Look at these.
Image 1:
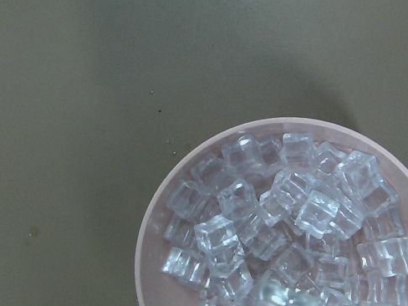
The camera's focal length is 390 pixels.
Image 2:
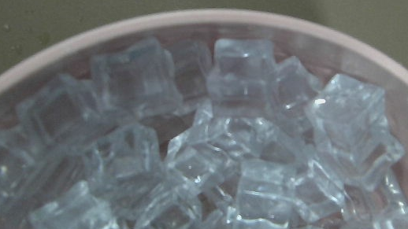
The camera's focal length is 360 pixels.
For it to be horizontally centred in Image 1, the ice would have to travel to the left.
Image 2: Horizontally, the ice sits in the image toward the left.
